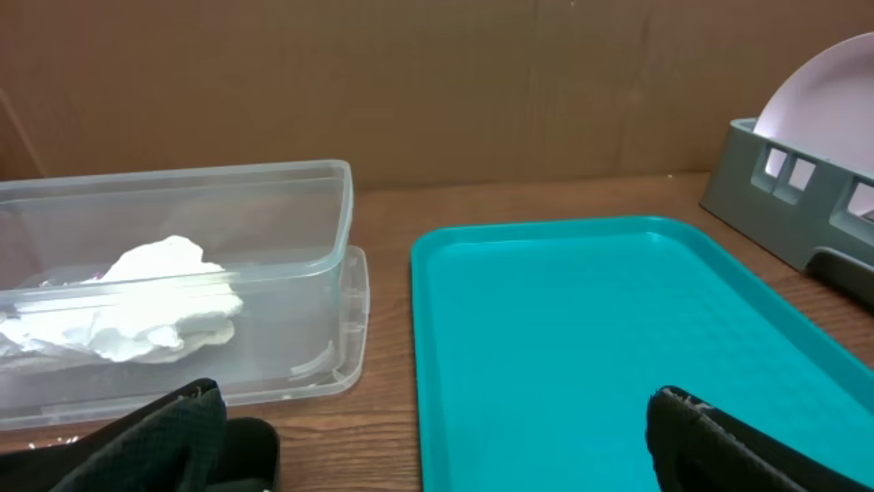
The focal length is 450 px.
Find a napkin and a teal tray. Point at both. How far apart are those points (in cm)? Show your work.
Napkin: at (130, 301), depth ≈ 25.9 cm
Teal tray: at (615, 342), depth ≈ 34.6 cm
Gap across the image ≈ 32.2 cm
Depth gap = 34.6 − 25.9 = 8.7 cm
Distance = √(gap across the image² + depth gap²) = √(32.2² + 8.7²) = 33.4 cm
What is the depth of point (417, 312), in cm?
36.2
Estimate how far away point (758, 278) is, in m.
0.42
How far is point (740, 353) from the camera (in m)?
0.33
